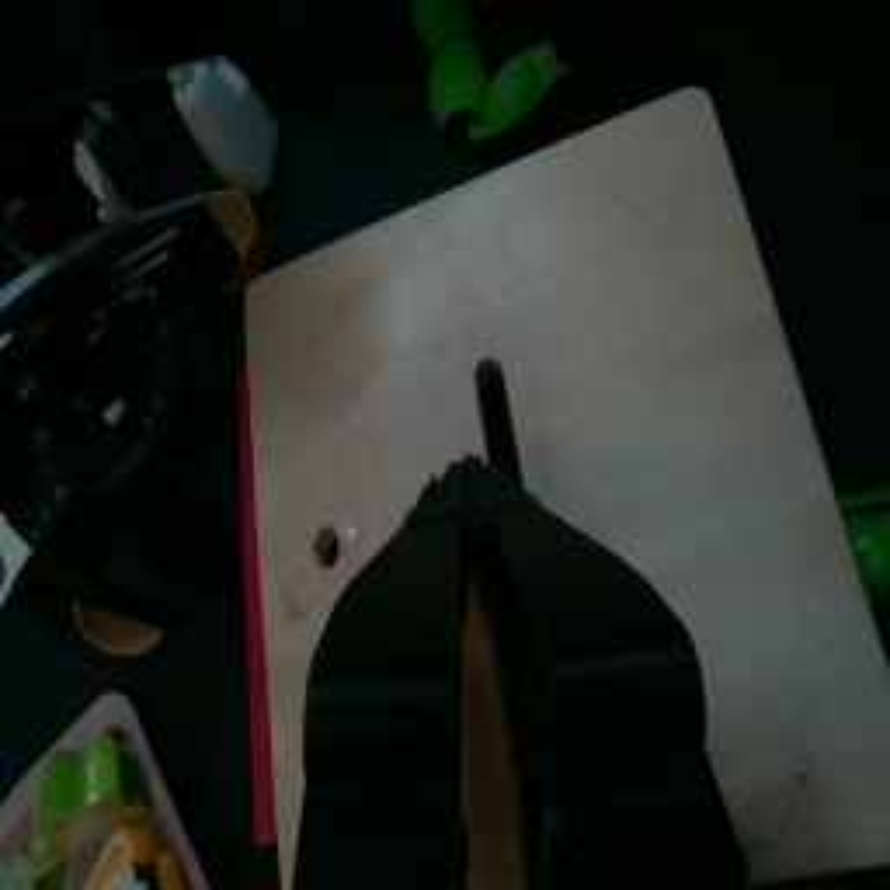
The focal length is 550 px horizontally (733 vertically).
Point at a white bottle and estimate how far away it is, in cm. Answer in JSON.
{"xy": [227, 119], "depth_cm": 29.0}
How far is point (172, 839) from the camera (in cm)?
24.9
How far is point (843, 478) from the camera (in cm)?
20.9
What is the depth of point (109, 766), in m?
0.25
